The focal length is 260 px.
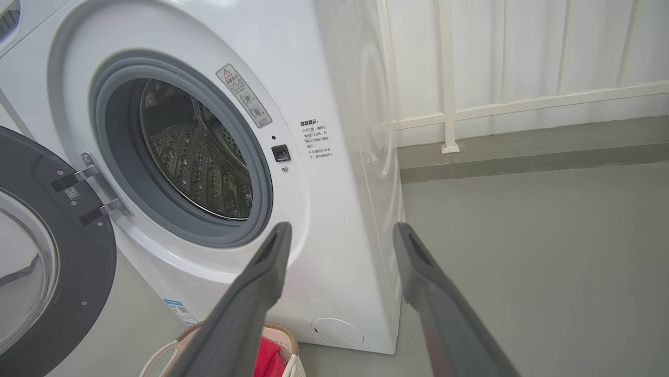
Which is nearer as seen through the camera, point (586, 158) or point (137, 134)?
point (137, 134)

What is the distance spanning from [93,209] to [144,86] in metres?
0.233

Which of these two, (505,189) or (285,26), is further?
(505,189)

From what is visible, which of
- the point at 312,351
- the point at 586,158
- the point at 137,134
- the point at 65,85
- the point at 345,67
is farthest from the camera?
the point at 586,158

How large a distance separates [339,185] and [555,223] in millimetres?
711

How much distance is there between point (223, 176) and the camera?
0.652 metres

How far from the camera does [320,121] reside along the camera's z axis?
0.882 ft

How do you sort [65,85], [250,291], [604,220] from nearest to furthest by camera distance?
[250,291] → [65,85] → [604,220]

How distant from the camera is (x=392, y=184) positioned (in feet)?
1.756

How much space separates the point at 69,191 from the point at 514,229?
98.6 cm

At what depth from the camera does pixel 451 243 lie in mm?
708

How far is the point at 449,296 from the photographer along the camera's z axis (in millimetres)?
68

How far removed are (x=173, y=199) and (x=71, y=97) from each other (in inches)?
8.78

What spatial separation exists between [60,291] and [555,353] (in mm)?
831

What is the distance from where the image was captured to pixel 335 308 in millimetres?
427

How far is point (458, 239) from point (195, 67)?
723 millimetres

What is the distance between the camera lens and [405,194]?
0.992m

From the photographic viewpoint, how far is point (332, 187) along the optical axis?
30.6cm

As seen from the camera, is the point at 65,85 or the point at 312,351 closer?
the point at 65,85

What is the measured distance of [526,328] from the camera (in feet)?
1.533

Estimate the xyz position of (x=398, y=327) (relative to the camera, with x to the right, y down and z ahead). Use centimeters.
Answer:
(12.7, 27.1, 49.3)

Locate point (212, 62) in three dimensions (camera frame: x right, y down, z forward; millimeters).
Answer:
(-135, -142, 284)

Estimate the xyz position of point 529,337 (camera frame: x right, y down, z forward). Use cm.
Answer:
(35.9, 27.4, 45.1)
